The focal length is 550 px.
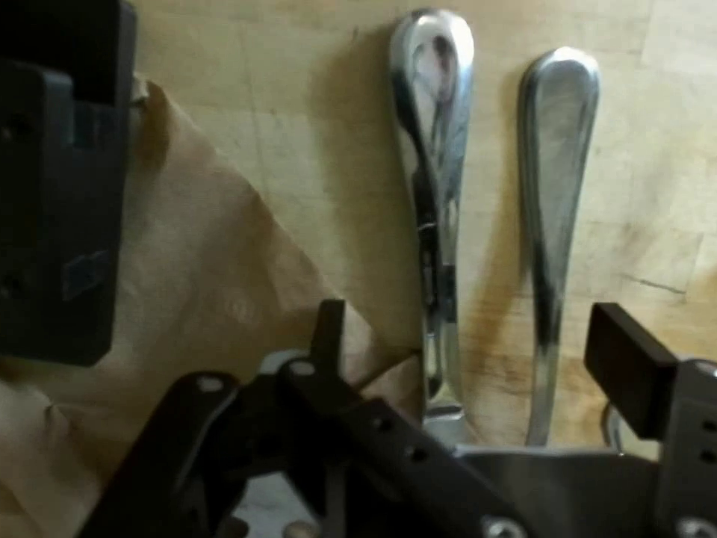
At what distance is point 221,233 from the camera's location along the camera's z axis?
0.543ft

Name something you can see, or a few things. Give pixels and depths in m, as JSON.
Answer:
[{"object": "slimmer metal utensil", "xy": [557, 142], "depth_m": 0.165}, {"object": "knife", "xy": [435, 149], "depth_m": 0.162}]

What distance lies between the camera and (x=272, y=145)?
0.532ft

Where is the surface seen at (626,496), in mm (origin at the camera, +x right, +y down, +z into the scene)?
(42, 36, 85)

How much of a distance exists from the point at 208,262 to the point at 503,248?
9.2 centimetres

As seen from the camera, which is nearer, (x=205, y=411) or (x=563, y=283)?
(x=205, y=411)

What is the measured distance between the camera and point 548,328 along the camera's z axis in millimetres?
181

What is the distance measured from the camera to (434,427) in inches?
7.23

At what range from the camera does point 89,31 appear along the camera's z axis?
138 mm

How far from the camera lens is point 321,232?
0.17m

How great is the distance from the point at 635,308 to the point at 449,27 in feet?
0.36

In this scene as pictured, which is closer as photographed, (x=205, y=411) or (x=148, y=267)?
(x=205, y=411)

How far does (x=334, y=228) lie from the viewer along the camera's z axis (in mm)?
170

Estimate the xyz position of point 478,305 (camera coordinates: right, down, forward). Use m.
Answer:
(0.039, 0.012, 0.179)

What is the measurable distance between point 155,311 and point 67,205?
5.2cm

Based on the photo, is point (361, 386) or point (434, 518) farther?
point (361, 386)

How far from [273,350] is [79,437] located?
0.07 meters

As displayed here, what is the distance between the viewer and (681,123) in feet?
0.55
